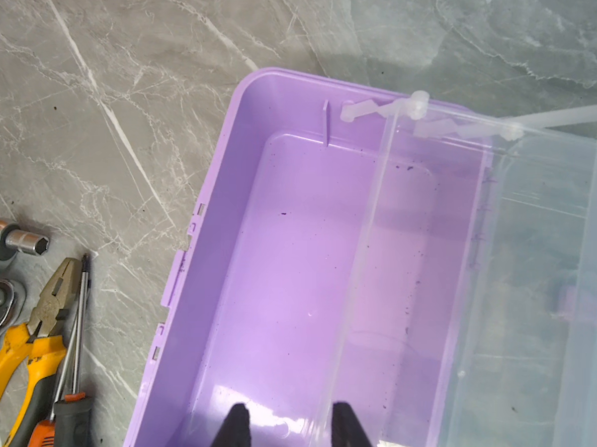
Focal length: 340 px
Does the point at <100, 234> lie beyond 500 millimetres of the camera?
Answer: No.
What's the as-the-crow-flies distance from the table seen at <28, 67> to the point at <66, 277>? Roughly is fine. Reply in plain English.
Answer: approx 208 millimetres
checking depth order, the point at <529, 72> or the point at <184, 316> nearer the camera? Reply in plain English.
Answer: The point at <184, 316> is in front.
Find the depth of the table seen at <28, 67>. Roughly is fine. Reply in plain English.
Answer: Its depth is about 323 millimetres.
